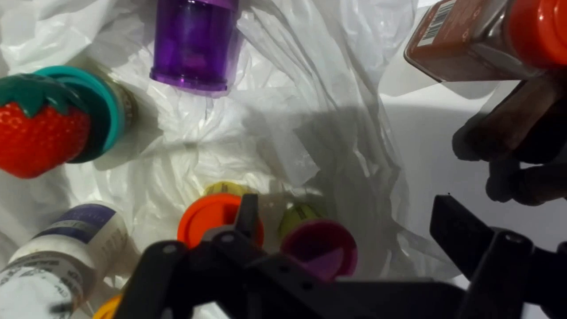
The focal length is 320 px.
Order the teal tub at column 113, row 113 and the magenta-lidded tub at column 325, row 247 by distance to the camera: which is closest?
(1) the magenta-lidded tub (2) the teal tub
2
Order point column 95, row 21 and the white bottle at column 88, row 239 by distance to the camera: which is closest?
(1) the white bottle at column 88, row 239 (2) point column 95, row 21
2
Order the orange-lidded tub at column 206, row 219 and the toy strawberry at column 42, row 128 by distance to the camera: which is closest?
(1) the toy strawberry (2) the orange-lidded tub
1
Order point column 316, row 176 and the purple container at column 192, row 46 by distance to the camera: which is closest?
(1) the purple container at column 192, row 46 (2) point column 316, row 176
1
